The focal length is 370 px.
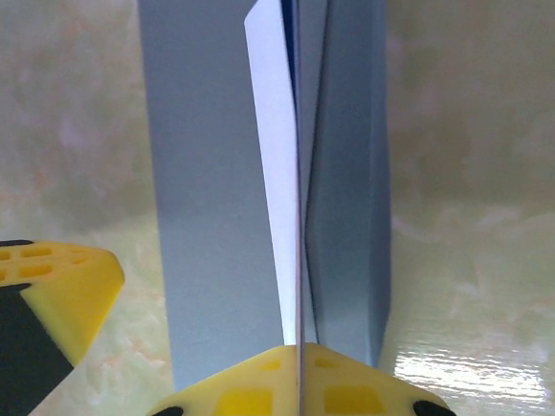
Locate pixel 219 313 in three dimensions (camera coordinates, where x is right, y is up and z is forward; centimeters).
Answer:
(-2.9, -5.2, 18.5)

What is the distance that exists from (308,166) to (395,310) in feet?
0.219

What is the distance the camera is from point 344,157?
5.64 inches

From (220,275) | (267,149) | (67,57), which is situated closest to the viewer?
(267,149)

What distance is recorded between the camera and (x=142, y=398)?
226mm

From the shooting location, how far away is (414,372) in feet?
0.476

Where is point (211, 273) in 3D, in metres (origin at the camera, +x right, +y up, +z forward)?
(-0.032, -0.032, 0.183)

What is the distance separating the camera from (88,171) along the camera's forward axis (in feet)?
0.696

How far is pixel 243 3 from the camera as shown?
152mm

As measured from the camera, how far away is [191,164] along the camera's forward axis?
17.8 centimetres

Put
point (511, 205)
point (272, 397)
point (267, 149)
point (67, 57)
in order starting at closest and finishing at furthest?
1. point (272, 397)
2. point (511, 205)
3. point (267, 149)
4. point (67, 57)

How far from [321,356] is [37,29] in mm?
233

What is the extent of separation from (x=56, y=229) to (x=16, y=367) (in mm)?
131

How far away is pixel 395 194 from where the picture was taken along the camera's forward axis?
5.41 inches

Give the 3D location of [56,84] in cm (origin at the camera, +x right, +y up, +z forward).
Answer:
(-12.3, 6.9, 21.2)

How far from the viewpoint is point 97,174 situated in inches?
8.24

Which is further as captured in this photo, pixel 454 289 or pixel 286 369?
pixel 454 289

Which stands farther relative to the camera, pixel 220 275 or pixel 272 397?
pixel 220 275

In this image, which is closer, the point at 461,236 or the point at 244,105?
the point at 461,236

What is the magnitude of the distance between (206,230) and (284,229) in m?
0.043

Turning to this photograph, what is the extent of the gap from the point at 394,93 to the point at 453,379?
11.0cm

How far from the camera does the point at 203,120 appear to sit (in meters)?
0.170

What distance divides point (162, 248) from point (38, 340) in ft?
0.256
